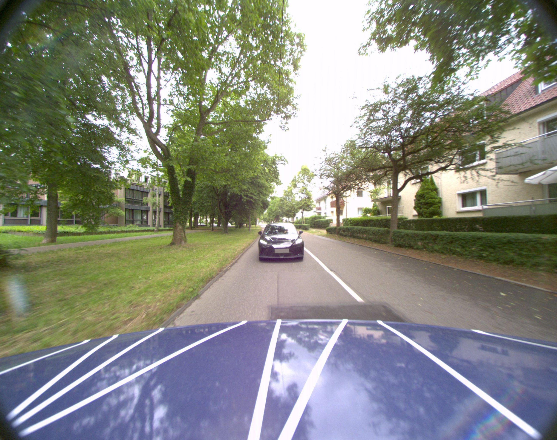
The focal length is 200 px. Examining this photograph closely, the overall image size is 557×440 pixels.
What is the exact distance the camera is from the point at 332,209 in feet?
124

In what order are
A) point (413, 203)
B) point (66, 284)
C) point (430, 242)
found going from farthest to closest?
point (413, 203)
point (430, 242)
point (66, 284)

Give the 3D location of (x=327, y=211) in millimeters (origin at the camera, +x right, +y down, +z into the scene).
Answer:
(10039, -2186, 40820)

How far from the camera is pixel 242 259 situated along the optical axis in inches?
353

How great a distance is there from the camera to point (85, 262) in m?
8.39

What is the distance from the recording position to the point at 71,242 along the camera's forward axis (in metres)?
15.7

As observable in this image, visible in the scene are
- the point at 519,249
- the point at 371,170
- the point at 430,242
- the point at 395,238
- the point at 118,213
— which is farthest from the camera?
the point at 118,213

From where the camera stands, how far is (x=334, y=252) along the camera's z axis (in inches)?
404

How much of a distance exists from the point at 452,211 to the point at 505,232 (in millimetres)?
6229

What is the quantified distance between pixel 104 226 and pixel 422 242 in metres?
14.1

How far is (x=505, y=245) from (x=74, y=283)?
1197cm

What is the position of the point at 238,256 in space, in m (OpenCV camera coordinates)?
(-1.91, 1.61, 9.20)

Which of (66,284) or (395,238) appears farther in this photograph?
(395,238)

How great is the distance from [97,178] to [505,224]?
56.6ft

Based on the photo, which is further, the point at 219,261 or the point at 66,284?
the point at 219,261

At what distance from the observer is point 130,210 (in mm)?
31141

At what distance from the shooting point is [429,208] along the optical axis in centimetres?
1499

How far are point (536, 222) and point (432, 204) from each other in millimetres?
7395

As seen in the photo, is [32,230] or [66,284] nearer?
[66,284]

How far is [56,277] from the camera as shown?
5.83 metres

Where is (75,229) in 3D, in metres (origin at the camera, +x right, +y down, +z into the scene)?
(-22.40, 0.81, 21.41)

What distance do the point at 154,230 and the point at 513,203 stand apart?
35.8 metres

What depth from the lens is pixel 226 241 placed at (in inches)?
643
